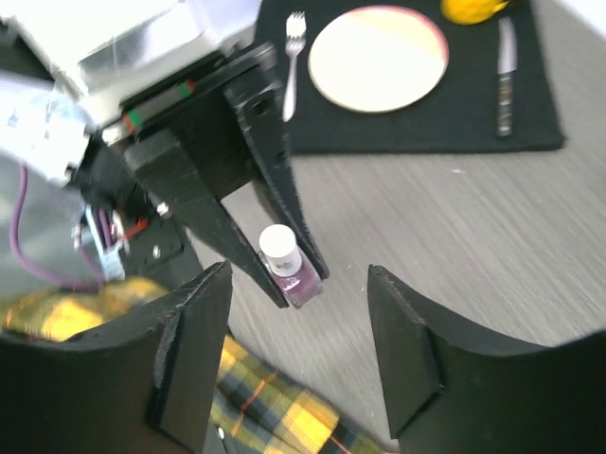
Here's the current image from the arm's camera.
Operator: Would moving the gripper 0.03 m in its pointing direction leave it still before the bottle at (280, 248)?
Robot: No.
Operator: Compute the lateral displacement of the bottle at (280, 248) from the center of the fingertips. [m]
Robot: 0.007 m left.
